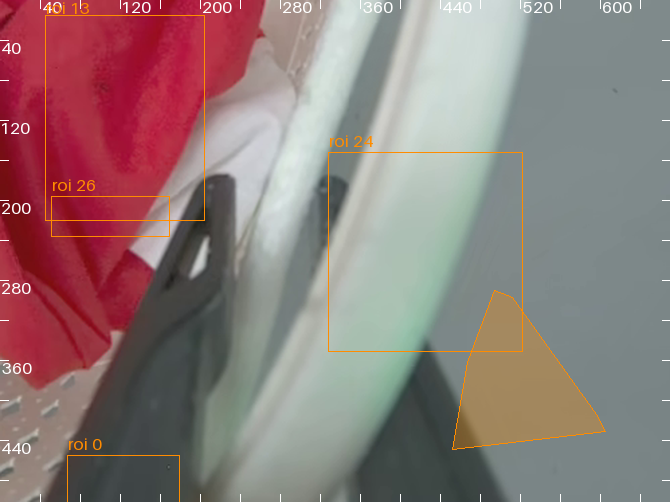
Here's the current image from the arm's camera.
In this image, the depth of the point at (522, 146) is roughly 44 cm.
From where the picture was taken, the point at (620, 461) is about 45 cm away.
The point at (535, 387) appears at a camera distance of 44 cm.
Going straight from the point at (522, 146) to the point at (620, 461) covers 20 cm.
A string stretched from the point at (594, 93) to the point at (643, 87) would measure 3 cm.
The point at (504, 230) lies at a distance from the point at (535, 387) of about 10 cm.
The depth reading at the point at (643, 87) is 45 cm.
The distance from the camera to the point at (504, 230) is 44 cm.
